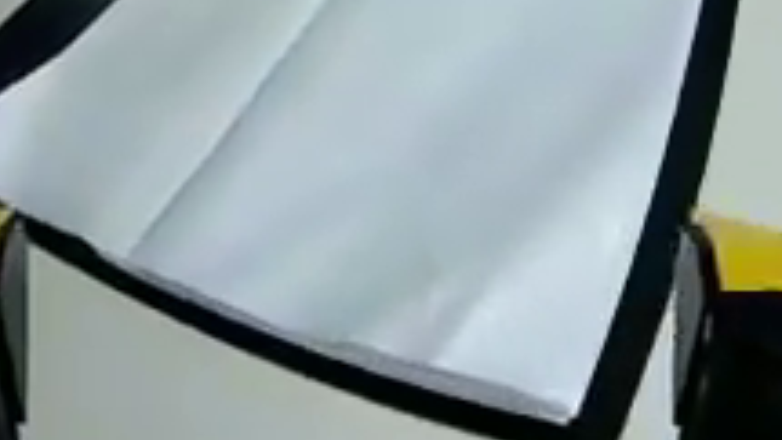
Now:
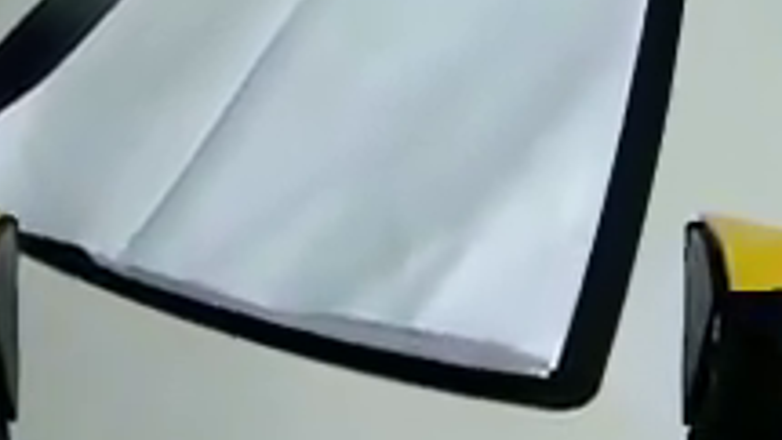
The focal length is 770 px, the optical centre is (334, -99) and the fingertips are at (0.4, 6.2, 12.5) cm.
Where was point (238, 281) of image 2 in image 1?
[250, 295]
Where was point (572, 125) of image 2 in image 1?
[614, 151]
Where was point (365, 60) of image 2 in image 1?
[398, 63]
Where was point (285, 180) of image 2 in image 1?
[307, 189]
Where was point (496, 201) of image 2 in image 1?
[529, 230]
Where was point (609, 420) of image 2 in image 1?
out of view
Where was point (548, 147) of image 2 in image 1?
[587, 173]
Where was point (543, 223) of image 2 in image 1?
[579, 259]
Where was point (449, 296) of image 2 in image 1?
[473, 332]
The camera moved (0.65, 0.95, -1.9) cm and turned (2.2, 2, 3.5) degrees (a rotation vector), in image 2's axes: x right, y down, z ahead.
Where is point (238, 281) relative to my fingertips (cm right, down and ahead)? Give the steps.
Match in image 1: (250, 295)
Lens distortion: large, but it has little effect on this depth
Corrected for the turn = (250, 295) rotated by (-2.2, -2, -3.5) degrees = (246, 340)
Parallax in y = 340 − 281 = 59 px
Pixels from centre = 340 − (-99) = 439 px
Depth = (focal length × move down − pixels from centre × move ahead) / parallax = (770 × 0.95 − 439 × (-1.9)) / 59 = (731.5 − (-834.1)) / 59 = 1565.6 / 59 = 26.5 cm
Right of the camera ≈ -3.7 cm
Down from the camera ≈ 14.4 cm
Offset = (right, down, depth) − fingertips = (-3.7, 14.4, 26.5) − (0.4, 6.2, 12.5) = (-4.1, 8.2, 14.0) cm
Between the fingers? no
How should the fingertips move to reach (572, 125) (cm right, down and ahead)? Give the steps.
Match in image 1: (614, 151)
Lens distortion: too large to triangulate
Depth by eye ≈ 26.3 cm
Right of the camera ≈ 8.7 cm
Down from the camera ≈ 8.2 cm
Offset = (right, down, depth) − fingertips = (8.7, 8.2, 26.3) − (0.4, 6.2, 12.5) = (8.3, 2.0, 13.8) cm
Between the fingers? no
